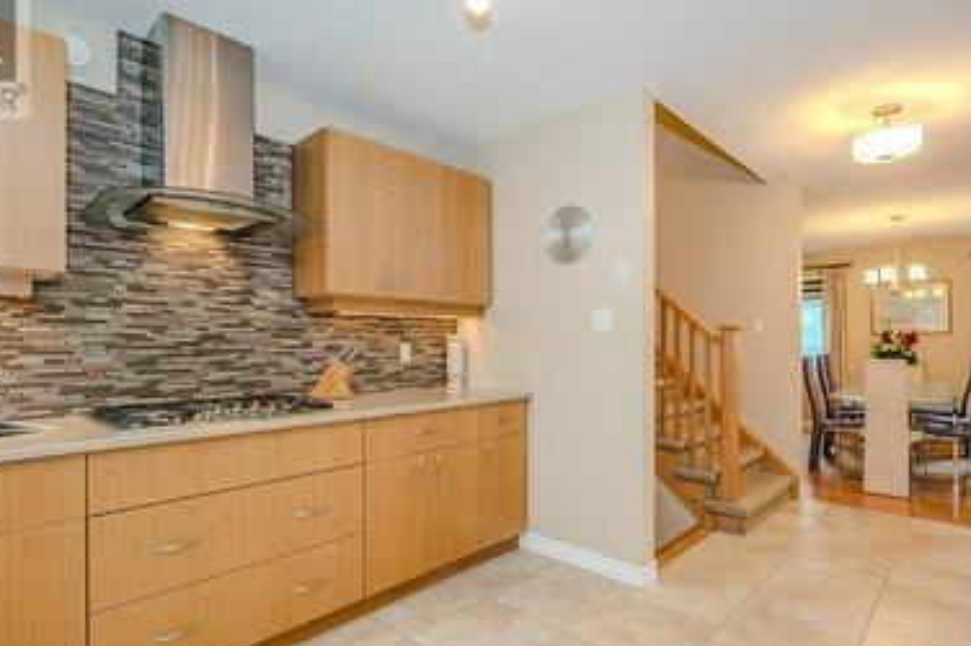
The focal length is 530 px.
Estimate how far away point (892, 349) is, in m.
4.242
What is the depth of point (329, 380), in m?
2.582
